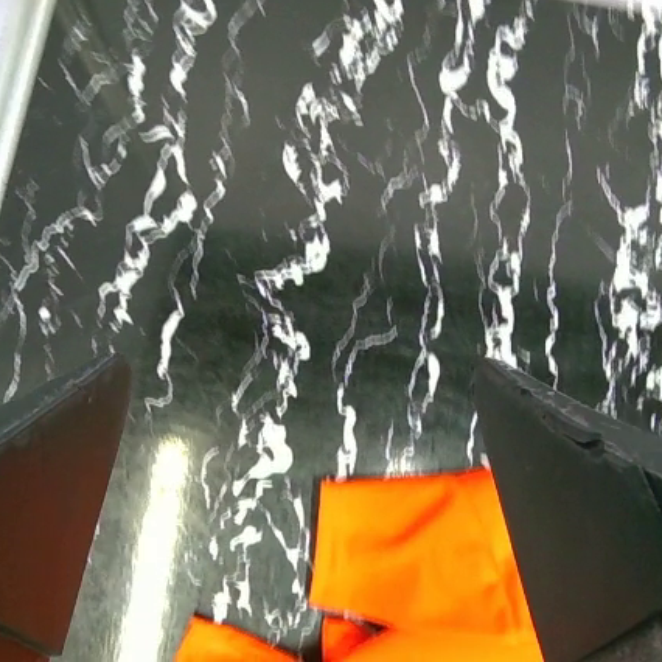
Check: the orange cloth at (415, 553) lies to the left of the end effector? Nope
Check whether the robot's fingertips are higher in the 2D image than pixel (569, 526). Yep.
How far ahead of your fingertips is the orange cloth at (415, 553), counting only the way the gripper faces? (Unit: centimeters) I'd say 5.0 centimeters.
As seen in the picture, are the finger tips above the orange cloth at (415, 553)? Yep.
